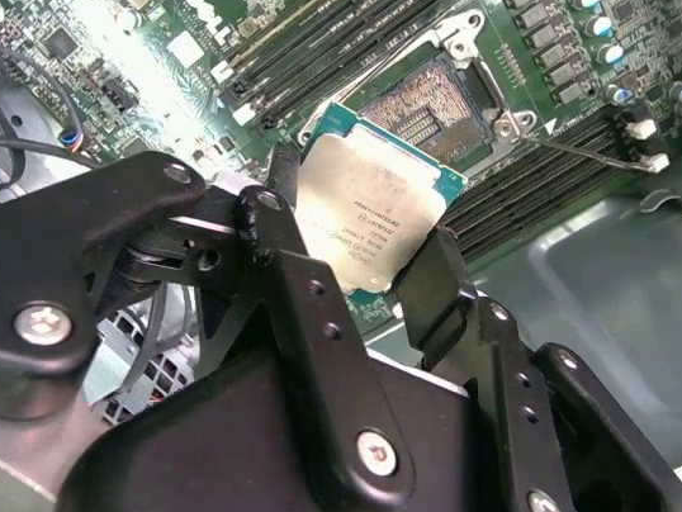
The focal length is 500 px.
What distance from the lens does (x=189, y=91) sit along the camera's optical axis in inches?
9.39

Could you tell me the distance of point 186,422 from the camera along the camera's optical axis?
6.2cm

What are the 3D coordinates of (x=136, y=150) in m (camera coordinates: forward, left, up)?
(0.252, 0.105, 0.054)

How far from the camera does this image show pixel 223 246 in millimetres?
105

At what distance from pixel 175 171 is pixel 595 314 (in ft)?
0.652

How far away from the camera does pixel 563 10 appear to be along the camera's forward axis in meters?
0.228

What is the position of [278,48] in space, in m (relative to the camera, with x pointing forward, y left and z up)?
(0.229, 0.029, 0.097)

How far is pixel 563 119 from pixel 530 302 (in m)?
0.094

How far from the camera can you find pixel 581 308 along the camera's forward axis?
0.234 metres

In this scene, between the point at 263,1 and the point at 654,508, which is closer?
the point at 654,508

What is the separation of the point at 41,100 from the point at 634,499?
0.901 feet

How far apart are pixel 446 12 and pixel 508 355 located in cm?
18.1

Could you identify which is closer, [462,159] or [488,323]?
[488,323]

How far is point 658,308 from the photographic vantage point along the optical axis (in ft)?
0.692

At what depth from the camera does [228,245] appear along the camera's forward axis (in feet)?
0.347

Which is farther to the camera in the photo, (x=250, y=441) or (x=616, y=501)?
(x=616, y=501)

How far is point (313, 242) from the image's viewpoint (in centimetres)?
14.7

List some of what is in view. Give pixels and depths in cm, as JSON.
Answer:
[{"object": "cpu", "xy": [363, 219], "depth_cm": 14.4}]
